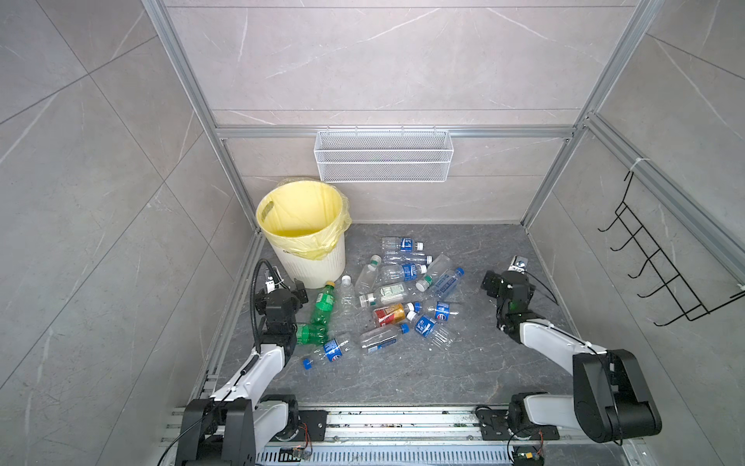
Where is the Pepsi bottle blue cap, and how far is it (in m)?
(332, 350), 0.827 m
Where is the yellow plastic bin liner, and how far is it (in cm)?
(308, 218), 103.3 cm
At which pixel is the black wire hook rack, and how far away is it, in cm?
(693, 309), 59.1 cm
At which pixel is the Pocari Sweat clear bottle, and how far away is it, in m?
(395, 272), 1.054 m
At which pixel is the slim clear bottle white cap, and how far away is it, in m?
(349, 307), 0.973 m
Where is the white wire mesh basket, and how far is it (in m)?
(405, 163), 0.952 m
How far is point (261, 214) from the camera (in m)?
0.879
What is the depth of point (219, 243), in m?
0.992
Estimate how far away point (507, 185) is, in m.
1.129
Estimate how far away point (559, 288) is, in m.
1.084
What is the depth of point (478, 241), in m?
1.180
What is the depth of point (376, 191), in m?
1.154
